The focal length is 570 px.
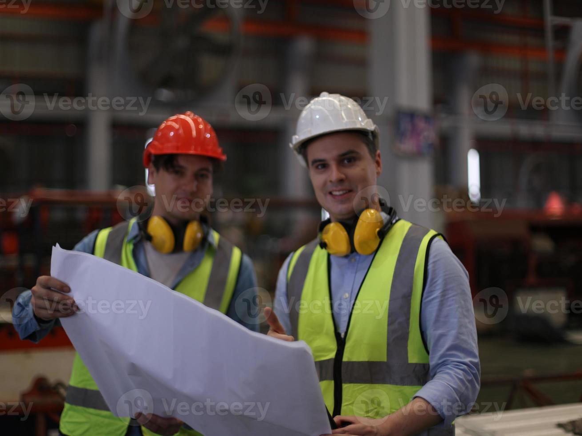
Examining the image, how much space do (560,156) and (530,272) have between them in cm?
1155

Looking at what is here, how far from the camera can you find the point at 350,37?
1432cm

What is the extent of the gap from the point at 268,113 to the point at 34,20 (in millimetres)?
8332

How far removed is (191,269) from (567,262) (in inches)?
330

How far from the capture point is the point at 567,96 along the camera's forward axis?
3482 millimetres

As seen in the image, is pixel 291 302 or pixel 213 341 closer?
pixel 213 341

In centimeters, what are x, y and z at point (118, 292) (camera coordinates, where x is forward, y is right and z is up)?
(132, -40, -17)

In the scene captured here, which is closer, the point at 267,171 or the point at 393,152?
the point at 393,152

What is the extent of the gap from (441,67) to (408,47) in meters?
10.1

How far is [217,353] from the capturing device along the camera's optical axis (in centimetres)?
114

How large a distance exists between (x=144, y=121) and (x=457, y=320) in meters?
14.2

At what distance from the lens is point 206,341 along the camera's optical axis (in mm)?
1136

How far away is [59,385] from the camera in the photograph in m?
3.30

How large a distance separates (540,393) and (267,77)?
11.6m

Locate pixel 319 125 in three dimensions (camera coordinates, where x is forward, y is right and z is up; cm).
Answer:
(169, 8, 28)

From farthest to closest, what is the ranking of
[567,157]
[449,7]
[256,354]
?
[567,157] → [449,7] → [256,354]

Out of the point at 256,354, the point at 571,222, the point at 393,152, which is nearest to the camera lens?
the point at 256,354

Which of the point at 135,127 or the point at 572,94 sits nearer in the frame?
the point at 572,94

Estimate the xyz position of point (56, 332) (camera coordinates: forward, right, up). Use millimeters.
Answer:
(4303, -1786, -869)

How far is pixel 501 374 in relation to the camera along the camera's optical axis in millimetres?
5855

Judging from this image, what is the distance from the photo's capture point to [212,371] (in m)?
1.15

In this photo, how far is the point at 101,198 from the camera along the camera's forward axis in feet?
18.3

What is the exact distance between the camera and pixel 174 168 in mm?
1950
